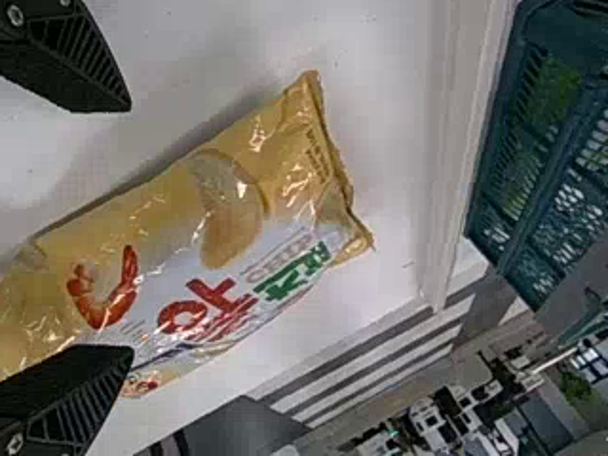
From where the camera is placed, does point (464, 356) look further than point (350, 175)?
Yes

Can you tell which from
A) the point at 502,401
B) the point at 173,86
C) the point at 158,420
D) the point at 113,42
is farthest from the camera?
the point at 502,401

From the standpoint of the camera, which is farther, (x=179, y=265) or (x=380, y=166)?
(x=380, y=166)

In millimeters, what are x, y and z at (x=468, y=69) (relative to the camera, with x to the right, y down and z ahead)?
(98, -95, 251)

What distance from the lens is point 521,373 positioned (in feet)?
25.31

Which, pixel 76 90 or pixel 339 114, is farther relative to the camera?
pixel 339 114

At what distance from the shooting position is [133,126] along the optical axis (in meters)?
0.21

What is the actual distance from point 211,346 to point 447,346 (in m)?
5.86

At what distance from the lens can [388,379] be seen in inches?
217.79

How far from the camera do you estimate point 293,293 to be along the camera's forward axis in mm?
283

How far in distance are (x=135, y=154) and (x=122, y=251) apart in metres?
0.05

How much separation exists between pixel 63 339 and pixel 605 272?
367 mm

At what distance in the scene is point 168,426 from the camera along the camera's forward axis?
1.896 feet

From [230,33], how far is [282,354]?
0.45 m

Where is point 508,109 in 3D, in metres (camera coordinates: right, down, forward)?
(0.157, -0.092, 0.325)

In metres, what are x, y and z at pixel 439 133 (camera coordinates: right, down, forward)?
(0.105, -0.073, 0.326)

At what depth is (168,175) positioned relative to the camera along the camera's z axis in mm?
204

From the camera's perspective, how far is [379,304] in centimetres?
58.6

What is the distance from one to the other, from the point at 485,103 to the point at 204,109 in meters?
0.17

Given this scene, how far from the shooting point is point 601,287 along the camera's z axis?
32.4cm

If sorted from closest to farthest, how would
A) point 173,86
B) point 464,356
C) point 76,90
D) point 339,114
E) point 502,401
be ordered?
1. point 76,90
2. point 173,86
3. point 339,114
4. point 464,356
5. point 502,401

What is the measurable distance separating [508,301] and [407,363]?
1.44 metres

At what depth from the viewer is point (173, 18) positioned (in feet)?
0.58
